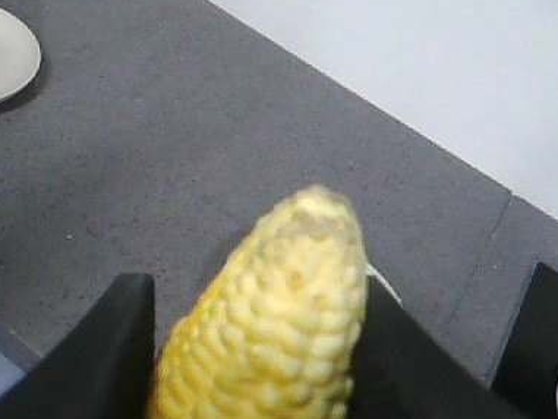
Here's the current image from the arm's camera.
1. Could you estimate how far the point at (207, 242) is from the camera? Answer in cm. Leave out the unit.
75.5
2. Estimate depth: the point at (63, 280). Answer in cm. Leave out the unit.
66.9
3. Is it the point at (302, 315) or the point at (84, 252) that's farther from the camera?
point at (84, 252)
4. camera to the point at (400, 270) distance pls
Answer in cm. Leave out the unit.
82.7
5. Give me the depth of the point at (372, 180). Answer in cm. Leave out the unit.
91.7
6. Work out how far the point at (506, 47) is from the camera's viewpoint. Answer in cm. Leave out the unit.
90.4
